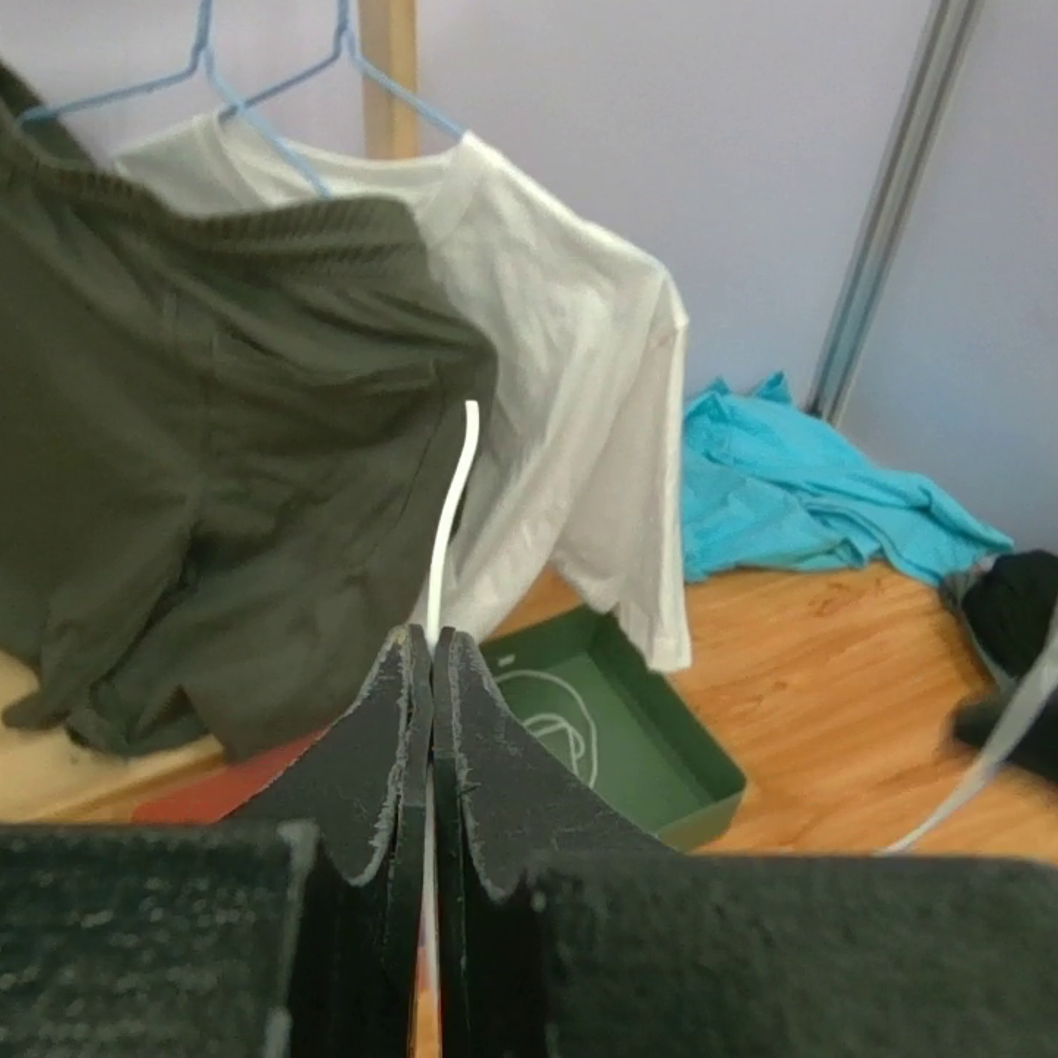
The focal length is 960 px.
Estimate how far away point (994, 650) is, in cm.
78.2
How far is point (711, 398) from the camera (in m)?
1.018
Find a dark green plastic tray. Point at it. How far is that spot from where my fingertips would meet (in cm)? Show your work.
Where the fingertips would meet: pixel (434, 660), depth ≈ 14.9 cm
Dark green plastic tray: pixel (579, 685), depth ≈ 79.6 cm
Forward = object depth − fingertip depth = 79.6 − 14.9 = 64.7 cm
Right of the fingertips ≈ 11.7 cm
Down from the fingertips ≈ 10.4 cm
Straight-line distance = √(forward² + right² + down²) = √(64.7² + 11.7² + 10.4²) = 66.6 cm
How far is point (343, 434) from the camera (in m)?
0.591
